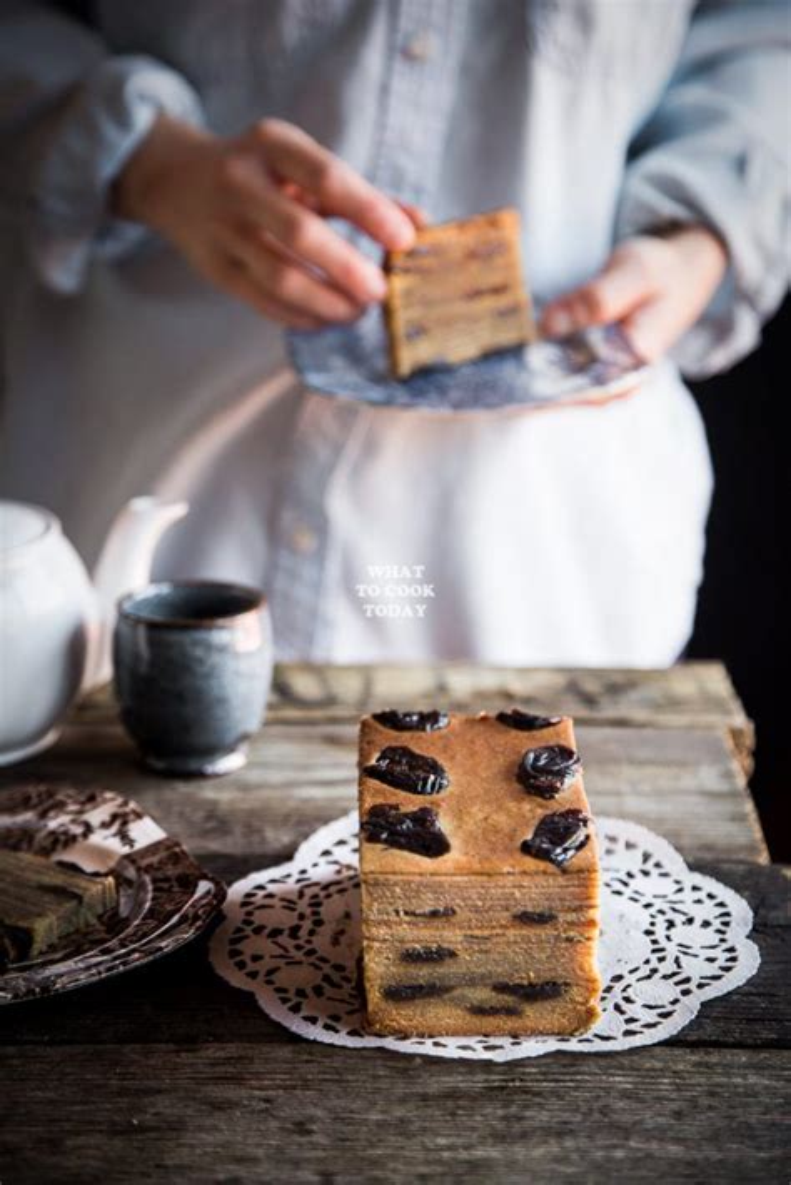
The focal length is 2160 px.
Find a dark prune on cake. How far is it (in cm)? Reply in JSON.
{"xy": [406, 830], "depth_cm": 70.7}
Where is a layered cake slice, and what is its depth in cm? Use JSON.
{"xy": [476, 877], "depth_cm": 69.6}
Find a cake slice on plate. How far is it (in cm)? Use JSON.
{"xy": [458, 294], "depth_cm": 108.4}
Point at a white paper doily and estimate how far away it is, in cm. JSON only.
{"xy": [636, 947], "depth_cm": 75.3}
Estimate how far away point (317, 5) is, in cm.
110.9
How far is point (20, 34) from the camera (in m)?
1.149
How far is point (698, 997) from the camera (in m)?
0.723
